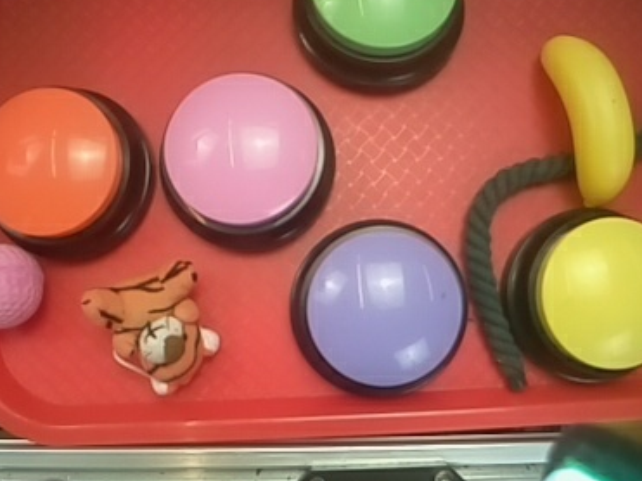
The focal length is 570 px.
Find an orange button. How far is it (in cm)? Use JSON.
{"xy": [54, 166], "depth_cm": 25.8}
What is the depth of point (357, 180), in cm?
29.0
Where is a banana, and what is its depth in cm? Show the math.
Position in the image: (589, 118)
Edge pixels: (571, 37), (619, 194)
Size in pixels = √((619 − 571)² + (194 − 37)²) = 164 px
True size ≈ 8.0 cm
Distance = focal length × true size / size in pixels = 570 × 8.0 / 164 = 27.8 cm
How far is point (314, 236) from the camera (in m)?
0.290
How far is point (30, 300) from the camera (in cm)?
27.3
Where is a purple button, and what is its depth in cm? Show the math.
Position in the image: (381, 305)
Edge pixels: (293, 308), (466, 308)
Size in pixels = 466 − 293 = 173 px
True size ≈ 8.1 cm
Distance = focal length × true size / size in pixels = 570 × 8.1 / 173 = 26.7 cm
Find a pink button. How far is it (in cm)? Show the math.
Position in the image: (248, 151)
Edge pixels: (161, 155), (326, 155)
Size in pixels = 326 − 161 = 165 px
True size ≈ 7.7 cm
Distance = focal length × true size / size in pixels = 570 × 7.7 / 165 = 26.6 cm
